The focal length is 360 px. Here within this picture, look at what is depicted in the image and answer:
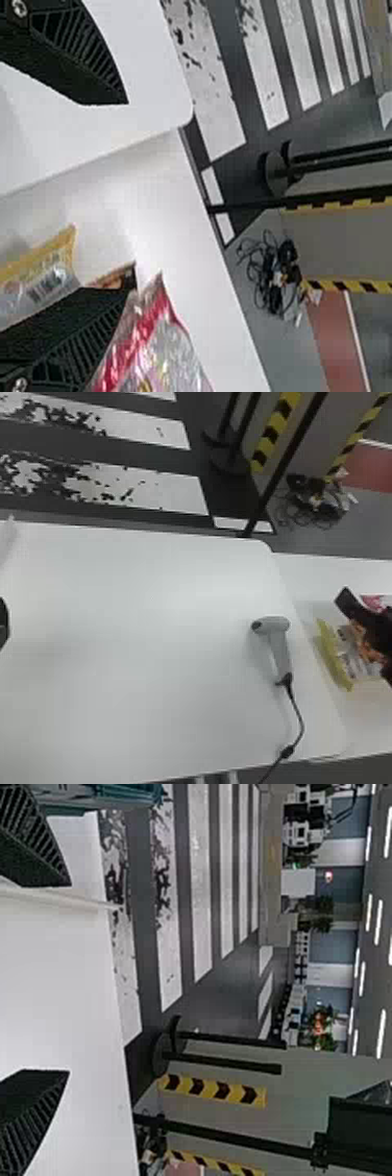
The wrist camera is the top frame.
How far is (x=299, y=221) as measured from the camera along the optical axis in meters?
2.331

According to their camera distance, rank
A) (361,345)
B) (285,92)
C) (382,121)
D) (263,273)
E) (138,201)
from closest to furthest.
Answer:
(138,201)
(263,273)
(285,92)
(361,345)
(382,121)

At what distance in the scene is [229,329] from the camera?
2.176 ft

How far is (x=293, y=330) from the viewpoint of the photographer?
2387mm

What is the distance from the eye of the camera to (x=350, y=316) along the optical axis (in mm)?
3076

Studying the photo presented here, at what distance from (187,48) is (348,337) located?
9.453 ft

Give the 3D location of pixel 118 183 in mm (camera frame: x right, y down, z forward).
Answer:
(-104, -17, 510)

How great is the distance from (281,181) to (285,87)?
0.814 metres

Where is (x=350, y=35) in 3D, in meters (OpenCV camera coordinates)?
(2.063, -2.172, 4.474)

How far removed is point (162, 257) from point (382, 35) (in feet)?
23.356

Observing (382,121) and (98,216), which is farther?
(382,121)

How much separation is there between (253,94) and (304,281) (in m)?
1.358

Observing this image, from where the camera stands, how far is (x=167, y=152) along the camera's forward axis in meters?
0.588

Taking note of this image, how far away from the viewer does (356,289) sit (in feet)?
7.391

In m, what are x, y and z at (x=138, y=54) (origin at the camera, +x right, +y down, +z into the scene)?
(-0.078, -0.195, 0.506)

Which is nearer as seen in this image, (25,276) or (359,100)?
(25,276)

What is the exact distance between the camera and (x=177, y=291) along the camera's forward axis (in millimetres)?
571

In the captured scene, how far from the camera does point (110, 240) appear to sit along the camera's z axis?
48.7 centimetres

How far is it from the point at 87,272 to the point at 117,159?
15.6 centimetres

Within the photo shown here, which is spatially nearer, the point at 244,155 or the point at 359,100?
the point at 244,155

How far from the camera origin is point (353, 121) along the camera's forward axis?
4233mm

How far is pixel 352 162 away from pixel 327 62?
81.07 inches

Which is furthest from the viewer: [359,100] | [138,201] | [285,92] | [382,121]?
[382,121]
